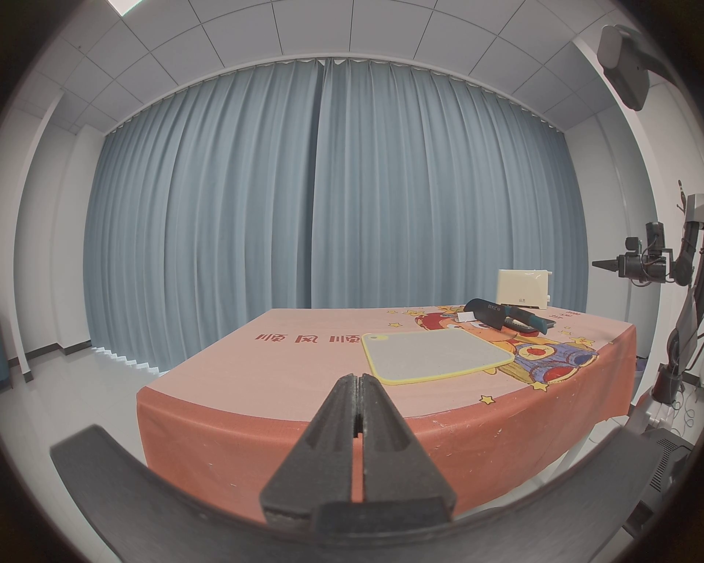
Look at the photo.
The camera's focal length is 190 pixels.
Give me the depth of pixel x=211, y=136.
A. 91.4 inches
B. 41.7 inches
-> B.
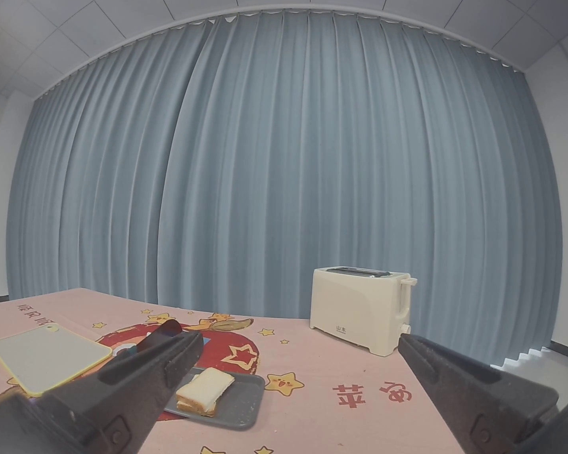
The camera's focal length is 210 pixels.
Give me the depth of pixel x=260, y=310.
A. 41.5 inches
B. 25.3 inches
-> A.
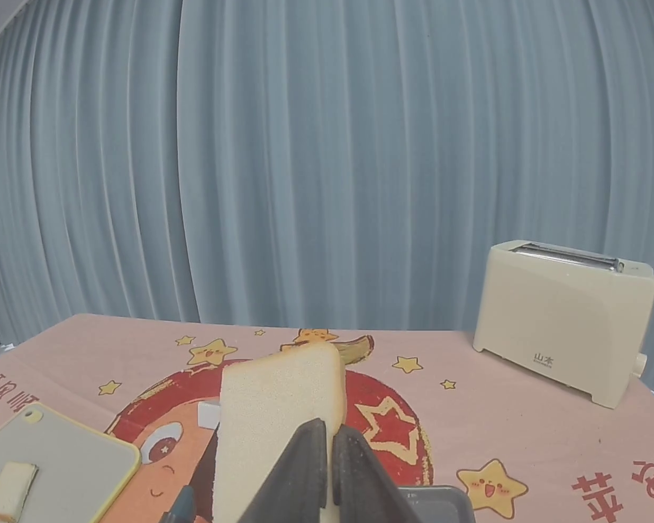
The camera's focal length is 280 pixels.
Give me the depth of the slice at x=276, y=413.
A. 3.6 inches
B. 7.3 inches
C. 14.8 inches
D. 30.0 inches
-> A.
